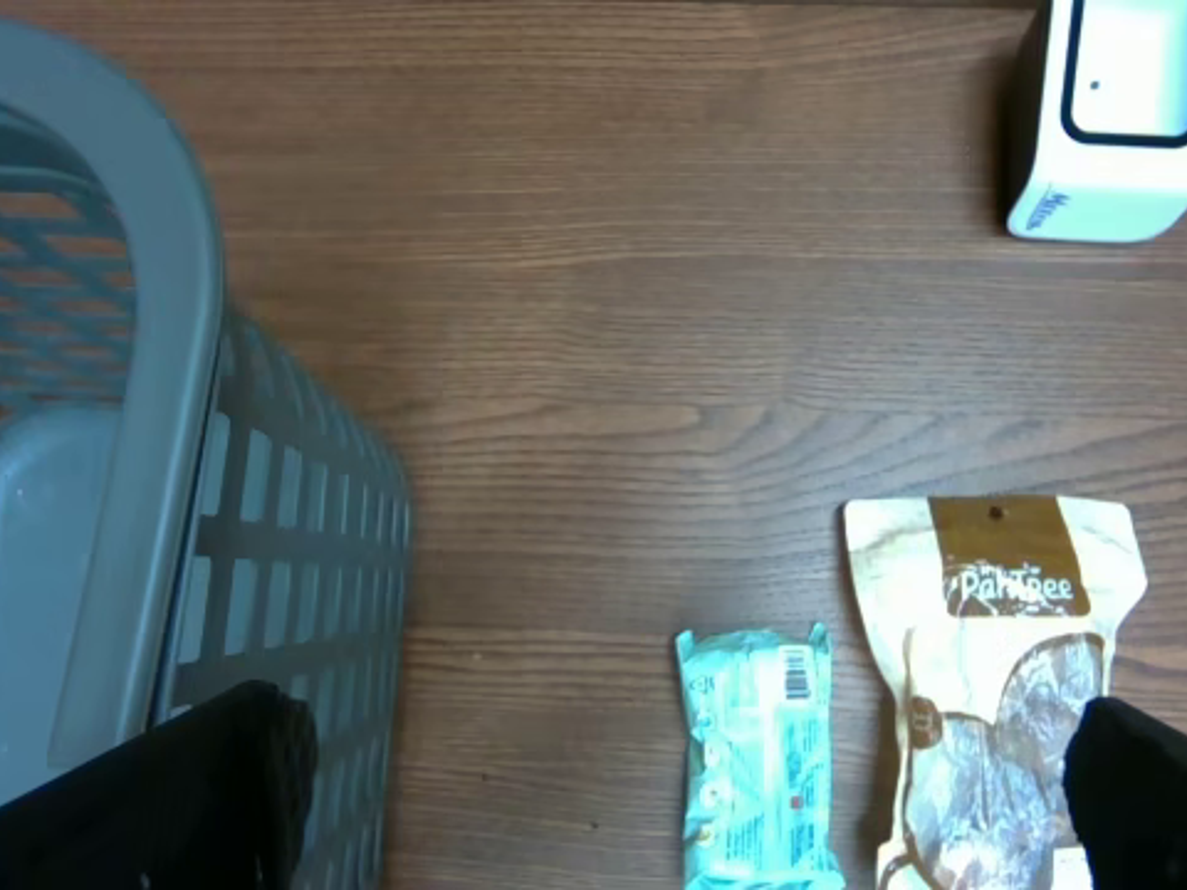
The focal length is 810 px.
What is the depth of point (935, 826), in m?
0.36
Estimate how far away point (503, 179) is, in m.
0.47
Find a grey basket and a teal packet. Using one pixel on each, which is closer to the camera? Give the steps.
Grey basket: at (149, 508), depth ≈ 15.2 cm
Teal packet: at (755, 676), depth ≈ 39.3 cm
Compare the depths: 15.2 < 39.3
Closer: grey basket
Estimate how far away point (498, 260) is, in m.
0.46
